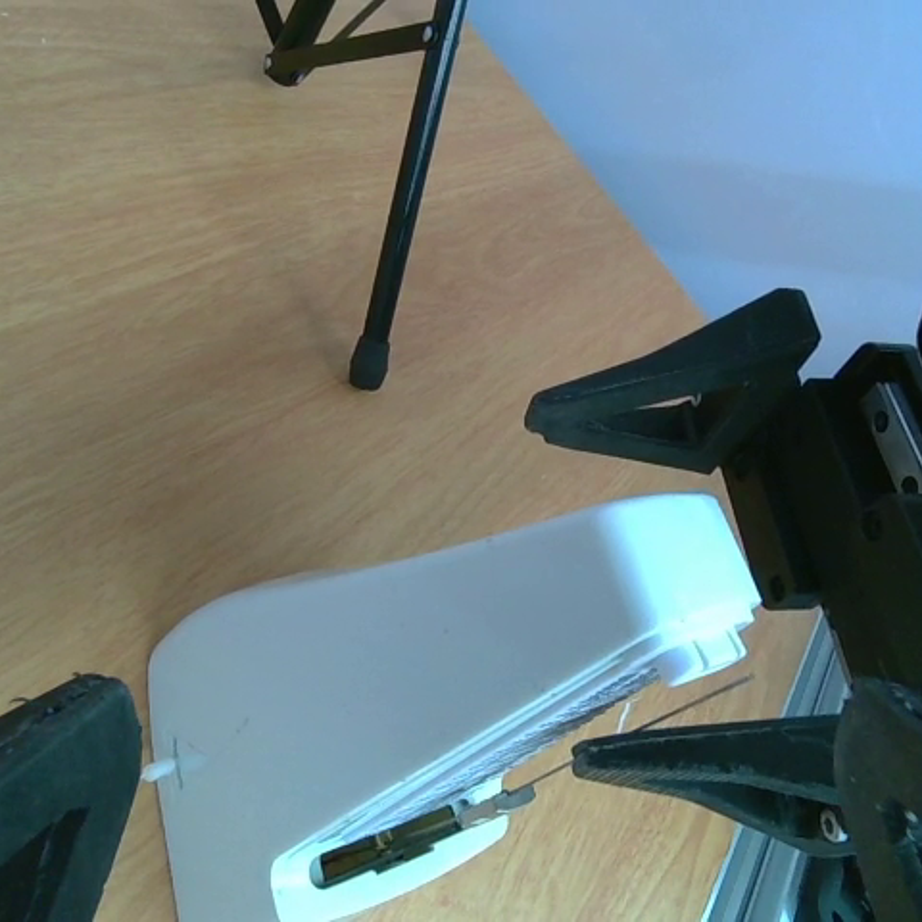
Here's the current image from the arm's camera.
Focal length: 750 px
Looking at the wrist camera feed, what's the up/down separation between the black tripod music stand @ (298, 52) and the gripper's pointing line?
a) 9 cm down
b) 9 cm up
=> b
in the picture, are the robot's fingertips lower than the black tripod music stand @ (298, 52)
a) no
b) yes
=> b
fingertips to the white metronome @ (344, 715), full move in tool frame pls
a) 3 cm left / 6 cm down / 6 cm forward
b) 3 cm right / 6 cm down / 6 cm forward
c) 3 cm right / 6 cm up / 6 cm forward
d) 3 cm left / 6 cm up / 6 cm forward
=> a
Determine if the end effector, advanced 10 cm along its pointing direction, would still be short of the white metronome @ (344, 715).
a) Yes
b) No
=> b
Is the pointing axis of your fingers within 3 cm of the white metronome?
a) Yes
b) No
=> b
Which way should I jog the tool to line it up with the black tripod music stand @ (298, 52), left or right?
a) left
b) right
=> a
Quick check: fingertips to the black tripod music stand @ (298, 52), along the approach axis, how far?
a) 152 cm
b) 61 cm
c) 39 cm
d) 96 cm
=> c
